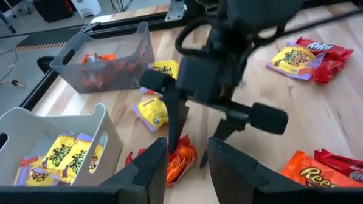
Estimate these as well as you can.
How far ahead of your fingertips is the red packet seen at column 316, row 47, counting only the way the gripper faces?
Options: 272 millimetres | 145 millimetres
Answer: 272 millimetres
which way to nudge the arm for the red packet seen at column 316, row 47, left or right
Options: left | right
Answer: right
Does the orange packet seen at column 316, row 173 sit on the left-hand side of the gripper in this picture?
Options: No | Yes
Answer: No
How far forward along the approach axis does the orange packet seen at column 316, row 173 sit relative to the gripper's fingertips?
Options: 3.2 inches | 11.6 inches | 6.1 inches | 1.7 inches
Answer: 3.2 inches
